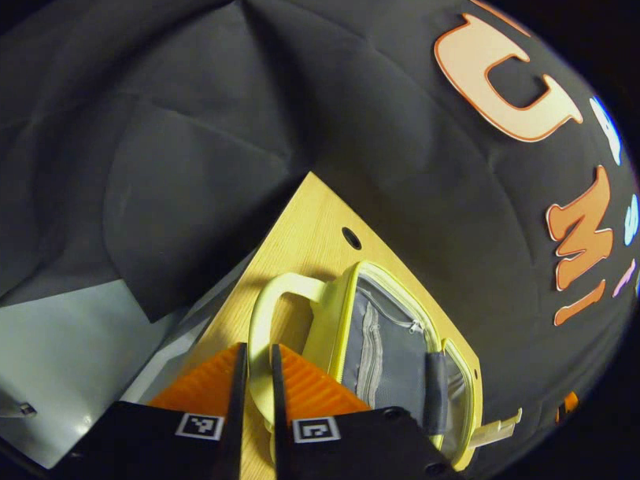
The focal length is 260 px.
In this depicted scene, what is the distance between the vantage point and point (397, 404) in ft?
0.703

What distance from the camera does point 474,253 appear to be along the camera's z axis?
53.4 cm

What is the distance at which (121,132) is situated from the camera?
347 millimetres

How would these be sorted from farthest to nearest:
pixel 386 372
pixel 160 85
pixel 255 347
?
pixel 160 85
pixel 386 372
pixel 255 347

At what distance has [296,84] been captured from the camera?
419 mm

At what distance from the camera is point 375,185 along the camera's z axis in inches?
22.01

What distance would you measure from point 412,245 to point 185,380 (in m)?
0.609

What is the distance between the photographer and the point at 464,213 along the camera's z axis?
0.518 m

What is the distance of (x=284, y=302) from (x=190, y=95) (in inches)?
18.23

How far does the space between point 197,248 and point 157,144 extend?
31.7cm

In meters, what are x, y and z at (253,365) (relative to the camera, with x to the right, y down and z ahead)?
(-0.034, 0.082, 0.124)

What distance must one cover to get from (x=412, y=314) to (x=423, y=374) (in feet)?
0.350

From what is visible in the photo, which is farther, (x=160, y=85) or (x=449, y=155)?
(x=449, y=155)

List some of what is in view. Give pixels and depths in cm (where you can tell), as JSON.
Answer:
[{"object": "small yellow suitcase", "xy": [383, 337], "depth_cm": 28.0}, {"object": "handle", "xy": [265, 330]}]

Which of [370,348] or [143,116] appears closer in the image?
[370,348]

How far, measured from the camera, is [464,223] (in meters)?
0.527

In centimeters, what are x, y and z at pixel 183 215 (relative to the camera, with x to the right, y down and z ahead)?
(-32.0, -7.0, 52.9)

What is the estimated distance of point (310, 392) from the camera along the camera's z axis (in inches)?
3.48
